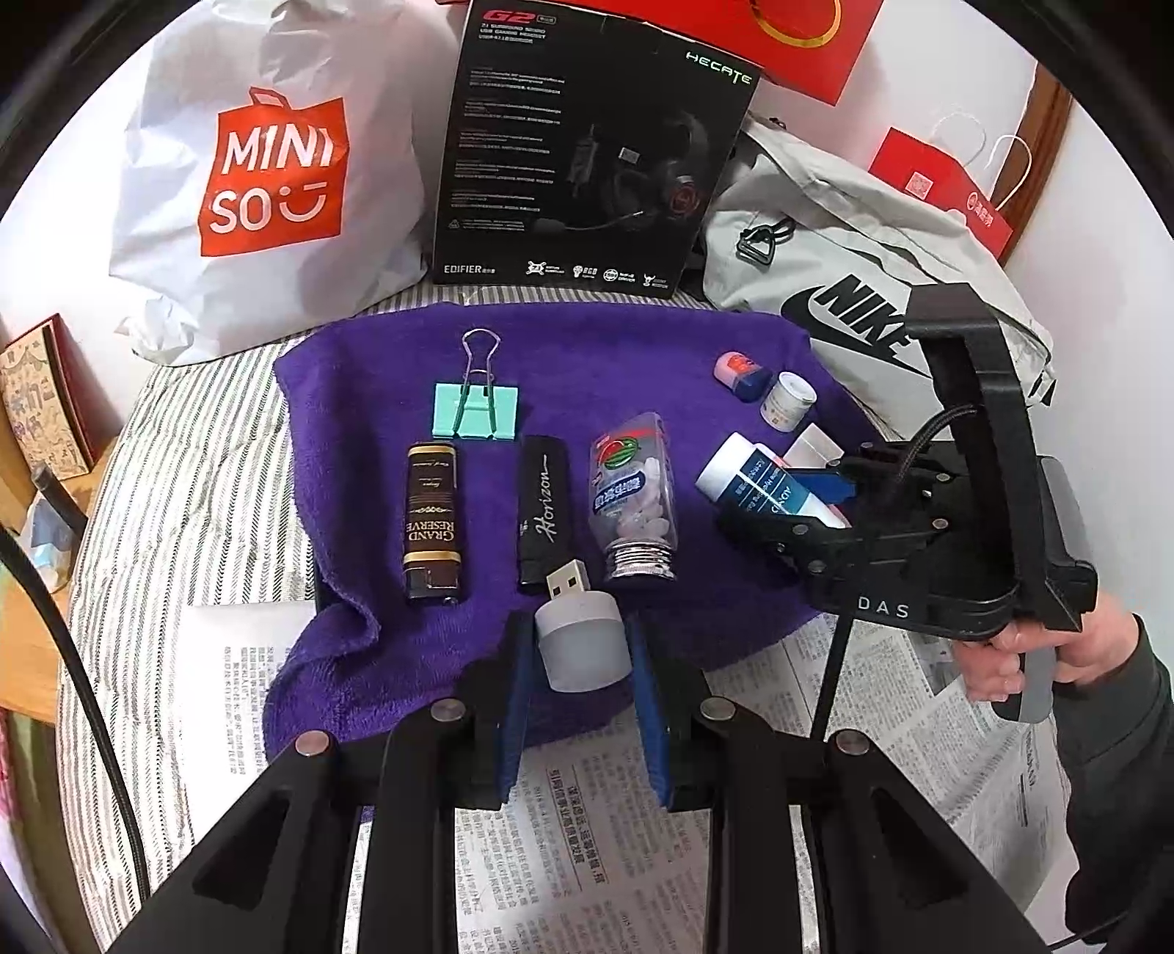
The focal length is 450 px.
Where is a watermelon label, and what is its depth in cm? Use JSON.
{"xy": [635, 500], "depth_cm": 17.8}
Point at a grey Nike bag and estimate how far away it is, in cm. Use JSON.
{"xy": [844, 257], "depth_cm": 28.9}
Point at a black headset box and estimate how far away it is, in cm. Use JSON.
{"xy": [588, 147], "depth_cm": 23.9}
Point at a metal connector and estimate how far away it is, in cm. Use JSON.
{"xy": [566, 581], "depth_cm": 13.6}
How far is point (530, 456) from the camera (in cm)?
20.9
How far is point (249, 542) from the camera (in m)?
0.168
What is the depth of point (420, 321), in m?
0.223
